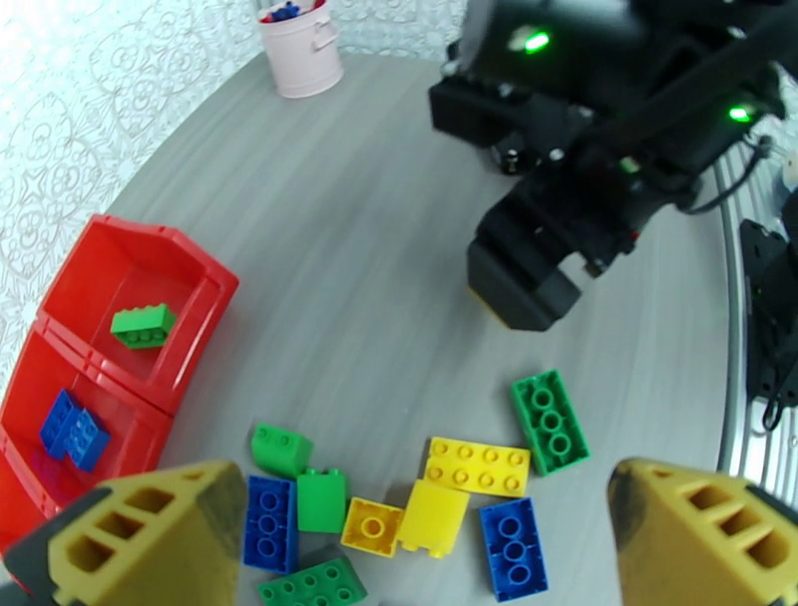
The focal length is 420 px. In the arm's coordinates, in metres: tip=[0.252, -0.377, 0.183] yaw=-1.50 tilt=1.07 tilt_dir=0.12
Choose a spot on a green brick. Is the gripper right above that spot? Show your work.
Green brick: at (550, 424)
Spot straight below the gripper: (439, 518)
Offset right in the image ≈ 0.071 m
Offset up in the image ≈ 0.058 m
Image right, in the arm's axes = (cos(yaw), sin(yaw)) = (cos(-1.50), sin(-1.50)) = (0.071, -0.997)
Image up, in the arm's axes = (-sin(yaw), cos(yaw)) = (0.997, 0.071)
Move = offset right × image right + offset up × image up = 0.071 × (0.071, -0.997) + 0.058 × (0.997, 0.071) = (0.063, -0.067) m
Target = tip + move = (0.252, -0.377) + (0.063, -0.067) = (0.315, -0.444) m
Distance to move = √(0.063² + (-0.067)²) = 0.092 m
Lined up (within 0.02 m)? 0.092 ≥ 0.02, so no
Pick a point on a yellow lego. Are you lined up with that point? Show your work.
Yellow lego: at (464, 465)
Spot straight below the gripper: (439, 518)
Offset right in the image ≈ 0.016 m
Offset up in the image ≈ 0.035 m
Image right, in the arm's axes = (cos(yaw), sin(yaw)) = (cos(-1.50), sin(-1.50)) = (0.071, -0.997)
Image up, in the arm's axes = (-sin(yaw), cos(yaw)) = (0.997, 0.071)
Move = offset right × image right + offset up × image up = 0.016 × (0.071, -0.997) + 0.035 × (0.997, 0.071) = (0.036, -0.013) m
Target = tip + move = (0.252, -0.377) + (0.036, -0.013) = (0.288, -0.390) m
Distance to move = √(0.036² + (-0.013)²) = 0.038 m
Lined up (within 0.02 m)? 0.038 ≥ 0.02, so no
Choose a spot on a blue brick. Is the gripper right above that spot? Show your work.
Blue brick: at (517, 566)
Spot straight below the gripper: (439, 518)
Offset right in the image ≈ 0.045 m
Offset up in the image ≈ -0.033 m
Image right, in the arm's axes = (cos(yaw), sin(yaw)) = (cos(-1.50), sin(-1.50)) = (0.071, -0.997)
Image up, in the arm's axes = (-sin(yaw), cos(yaw)) = (0.997, 0.071)
Move = offset right × image right + offset up × image up = 0.045 × (0.071, -0.997) + (-0.033) × (0.997, 0.071) = (-0.030, -0.047) m
Target = tip + move = (0.252, -0.377) + (-0.030, -0.047) = (0.222, -0.424) m
Distance to move = √((-0.030)² + (-0.047)²) = 0.056 m
Lined up (within 0.02 m)? 0.056 ≥ 0.02, so no
